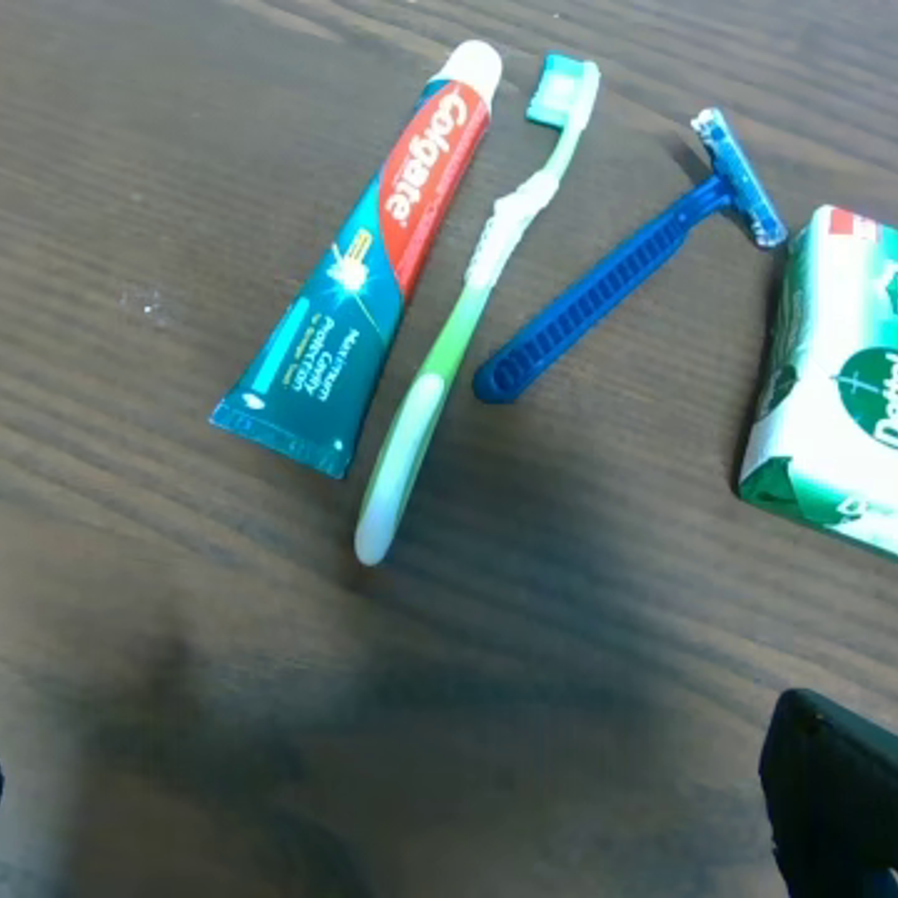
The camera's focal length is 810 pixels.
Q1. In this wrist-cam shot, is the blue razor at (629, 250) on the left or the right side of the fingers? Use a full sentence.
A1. With respect to the fingers, the blue razor at (629, 250) is located on the right.

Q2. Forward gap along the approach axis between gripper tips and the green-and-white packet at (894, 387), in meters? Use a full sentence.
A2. The along-axis distance from the fingertips to the green-and-white packet at (894, 387) works out to 0.105m.

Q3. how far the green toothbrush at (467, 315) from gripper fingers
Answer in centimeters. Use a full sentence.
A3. The gap between the jaw tips and the green toothbrush at (467, 315) is about 14.3cm.

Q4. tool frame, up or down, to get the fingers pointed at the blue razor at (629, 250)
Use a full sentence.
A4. In the gripper frame, pointing straight at the blue razor at (629, 250) requires the gripper to move up.

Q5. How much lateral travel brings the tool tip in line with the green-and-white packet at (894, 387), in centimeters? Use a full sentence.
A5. I need to move sideways to line up with the green-and-white packet at (894, 387), and the move is 12.6cm to the right.

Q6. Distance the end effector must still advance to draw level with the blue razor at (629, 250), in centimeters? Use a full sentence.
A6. For the fingertips to be even with the blue razor at (629, 250), the arm must advance 15.9cm.

